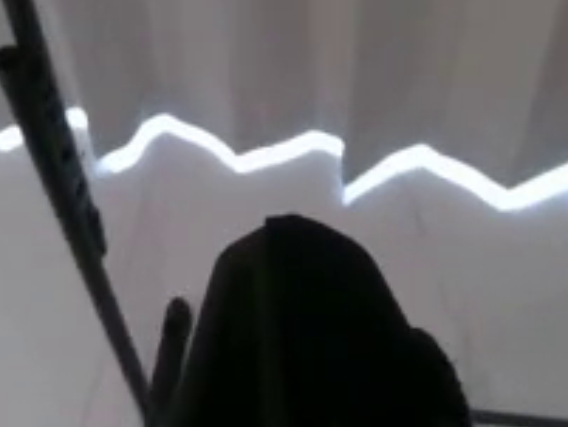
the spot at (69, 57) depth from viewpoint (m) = 1.35
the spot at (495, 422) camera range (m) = 1.26
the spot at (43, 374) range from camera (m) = 1.30
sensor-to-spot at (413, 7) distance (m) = 1.25
